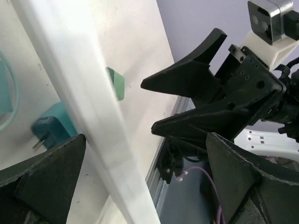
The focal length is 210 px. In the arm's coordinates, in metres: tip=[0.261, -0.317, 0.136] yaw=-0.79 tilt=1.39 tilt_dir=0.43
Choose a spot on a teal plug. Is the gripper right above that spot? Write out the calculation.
Teal plug: pixel (52, 131)
Going straight down, the gripper lands at: (123, 137)
Offset right in the picture: about 0.001 m
Offset up in the picture: about 0.013 m
Picture right, in the arm's axes = (cos(yaw), sin(yaw)) = (cos(-0.79), sin(-0.79)) = (0.704, -0.710)
Picture up, in the arm's axes = (-sin(yaw), cos(yaw)) = (0.710, 0.704)
Move = offset right * picture right + offset up * picture up = 0.001 * (0.704, -0.710) + 0.013 * (0.710, 0.704) = (0.010, 0.008) m
Goal = tip + move = (0.261, -0.317) + (0.010, 0.008) = (0.271, -0.309) m
Length of the move = sqrt(0.010^2 + 0.008^2) = 0.013 m
Lined up (within 0.02 m)? 0.013 < 0.02, so yes
